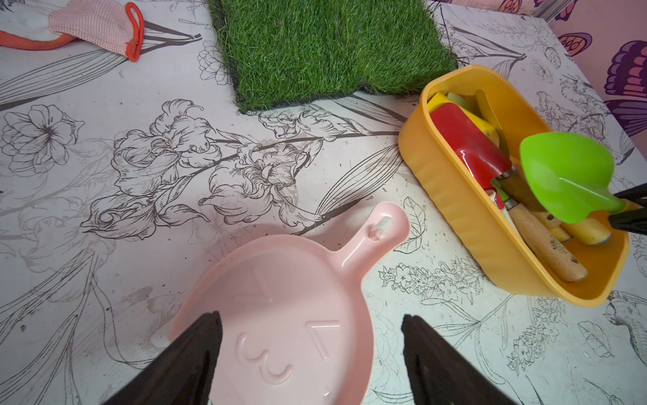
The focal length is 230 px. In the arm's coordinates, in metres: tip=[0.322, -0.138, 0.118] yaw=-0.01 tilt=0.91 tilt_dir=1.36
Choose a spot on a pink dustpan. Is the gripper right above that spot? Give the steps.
Pink dustpan: at (279, 298)
Going straight down, the gripper lands at: (282, 317)
Error right in the image: about -0.003 m
Error up in the image: about 0.014 m
Image right, in the arm's axes = (cos(yaw), sin(yaw)) = (cos(-0.01), sin(-0.01)) = (1.000, -0.010)
Image up, in the arm's axes = (-sin(yaw), cos(yaw)) = (0.010, 1.000)
Move = error right * image right + error up * image up = -0.003 * (1.000, -0.010) + 0.014 * (0.010, 1.000) = (-0.003, 0.014) m
Target = tip + move = (0.322, -0.138) + (-0.003, 0.014) = (0.319, -0.124) m
Length of the move = sqrt((-0.003)^2 + 0.014^2) = 0.014 m
Lined up (within 0.02 m)? 0.014 < 0.02, so yes
